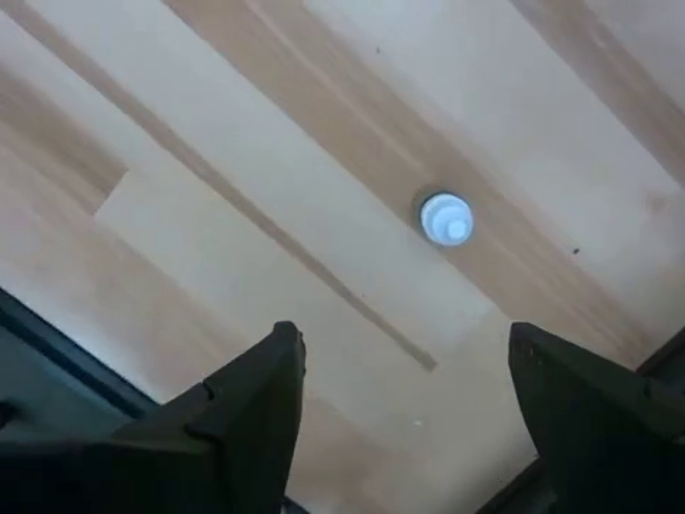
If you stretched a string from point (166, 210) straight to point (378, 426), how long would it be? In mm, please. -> 140 mm
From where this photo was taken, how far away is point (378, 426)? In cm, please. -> 22 cm
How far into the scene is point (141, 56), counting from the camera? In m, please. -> 0.19 m
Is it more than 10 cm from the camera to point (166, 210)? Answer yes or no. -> yes
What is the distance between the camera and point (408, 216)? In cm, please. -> 20 cm
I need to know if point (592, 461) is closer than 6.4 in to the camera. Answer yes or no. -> yes
